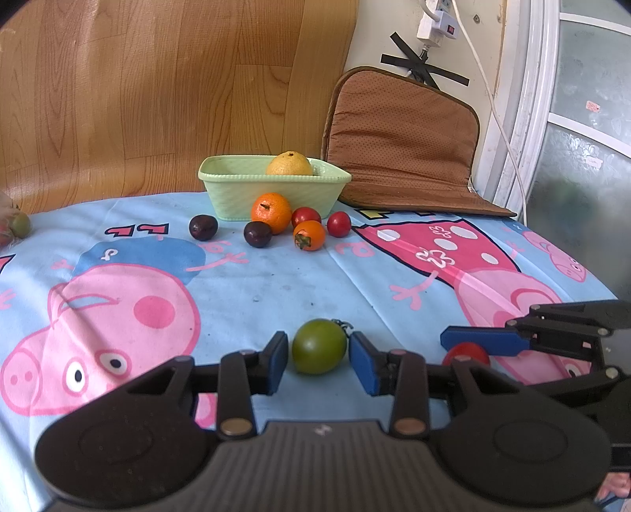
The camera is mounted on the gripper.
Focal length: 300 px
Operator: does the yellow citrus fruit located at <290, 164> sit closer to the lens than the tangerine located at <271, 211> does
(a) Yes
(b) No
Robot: (b)
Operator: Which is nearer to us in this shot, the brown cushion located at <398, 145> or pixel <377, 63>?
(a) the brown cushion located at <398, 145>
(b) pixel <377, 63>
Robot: (b)
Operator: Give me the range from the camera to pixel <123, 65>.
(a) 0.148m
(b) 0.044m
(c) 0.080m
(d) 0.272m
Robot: (d)
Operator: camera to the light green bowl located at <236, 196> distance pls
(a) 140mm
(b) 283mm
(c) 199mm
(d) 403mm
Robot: (b)
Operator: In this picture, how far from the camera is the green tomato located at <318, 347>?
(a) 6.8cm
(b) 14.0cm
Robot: (b)
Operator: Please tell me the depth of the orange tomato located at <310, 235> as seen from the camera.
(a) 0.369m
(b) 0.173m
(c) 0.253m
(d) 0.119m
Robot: (c)
